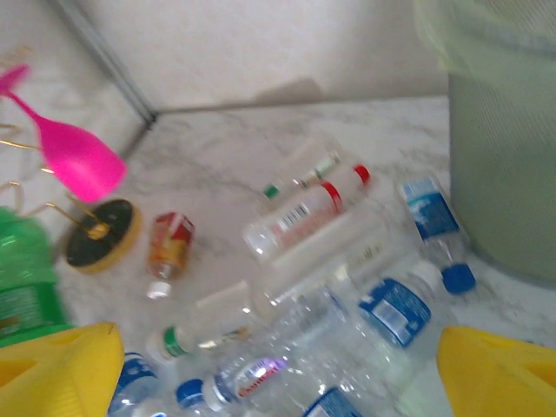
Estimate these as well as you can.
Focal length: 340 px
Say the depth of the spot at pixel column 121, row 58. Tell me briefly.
77.8 cm.
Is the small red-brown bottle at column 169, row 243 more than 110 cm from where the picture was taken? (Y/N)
N
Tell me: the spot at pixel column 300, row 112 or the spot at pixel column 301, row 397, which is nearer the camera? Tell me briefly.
The spot at pixel column 301, row 397.
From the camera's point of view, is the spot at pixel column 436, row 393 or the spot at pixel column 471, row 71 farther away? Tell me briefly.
The spot at pixel column 436, row 393 is farther.
